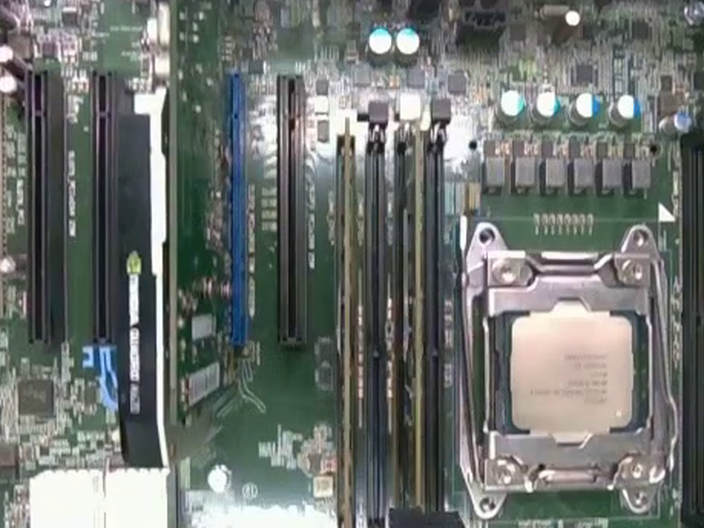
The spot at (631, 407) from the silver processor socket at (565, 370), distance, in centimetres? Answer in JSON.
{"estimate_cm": 2.7}
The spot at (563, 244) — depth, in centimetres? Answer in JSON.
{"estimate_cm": 21.3}
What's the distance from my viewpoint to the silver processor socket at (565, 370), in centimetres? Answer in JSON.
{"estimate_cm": 20.3}
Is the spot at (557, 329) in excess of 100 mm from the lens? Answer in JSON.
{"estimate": true}
